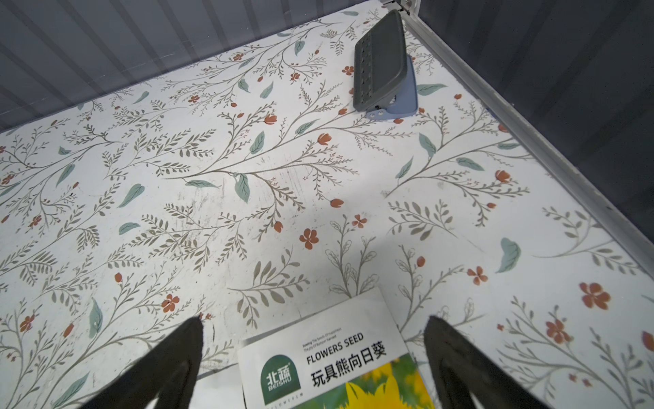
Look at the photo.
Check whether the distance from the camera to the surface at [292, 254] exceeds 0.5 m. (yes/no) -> no
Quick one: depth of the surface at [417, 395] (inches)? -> 5.6
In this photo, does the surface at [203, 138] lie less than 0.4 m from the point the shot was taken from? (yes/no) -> yes
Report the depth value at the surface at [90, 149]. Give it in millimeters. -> 296
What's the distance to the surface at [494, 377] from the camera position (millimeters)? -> 61
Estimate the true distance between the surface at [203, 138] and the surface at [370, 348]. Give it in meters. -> 0.267
